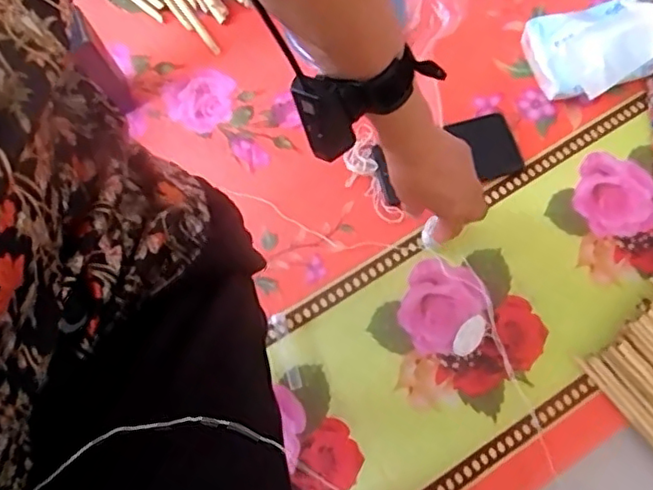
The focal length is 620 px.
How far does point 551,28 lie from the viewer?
71.0 cm

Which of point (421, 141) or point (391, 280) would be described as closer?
point (421, 141)

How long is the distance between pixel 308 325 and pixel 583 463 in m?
0.307

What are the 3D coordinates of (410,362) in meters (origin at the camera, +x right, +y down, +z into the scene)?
(0.088, 0.121, 0.633)

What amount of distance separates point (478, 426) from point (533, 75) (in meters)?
0.416

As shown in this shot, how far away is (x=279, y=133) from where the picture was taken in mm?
739

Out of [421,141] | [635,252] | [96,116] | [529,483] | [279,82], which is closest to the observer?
[96,116]

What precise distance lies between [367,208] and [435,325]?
15.3 cm

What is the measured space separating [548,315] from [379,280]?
0.601ft

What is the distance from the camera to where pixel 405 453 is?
23.81 inches

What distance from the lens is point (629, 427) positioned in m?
0.585

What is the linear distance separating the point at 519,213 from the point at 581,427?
0.771ft

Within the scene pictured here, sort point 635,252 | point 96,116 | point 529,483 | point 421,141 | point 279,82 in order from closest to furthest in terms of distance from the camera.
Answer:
point 96,116
point 421,141
point 529,483
point 635,252
point 279,82

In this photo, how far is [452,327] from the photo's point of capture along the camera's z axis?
0.639m

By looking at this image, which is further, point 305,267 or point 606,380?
point 305,267

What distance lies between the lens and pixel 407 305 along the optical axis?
655mm

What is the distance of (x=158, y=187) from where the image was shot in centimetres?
36.2

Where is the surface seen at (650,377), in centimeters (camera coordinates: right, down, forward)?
(31.8, 13.0, 58.0)

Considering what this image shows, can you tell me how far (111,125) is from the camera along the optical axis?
13.48 inches

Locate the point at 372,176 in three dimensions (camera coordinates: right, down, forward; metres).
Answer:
(0.054, -0.078, 0.703)

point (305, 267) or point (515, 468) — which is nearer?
point (515, 468)

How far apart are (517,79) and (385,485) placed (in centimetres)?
48.9

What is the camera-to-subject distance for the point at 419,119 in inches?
20.83
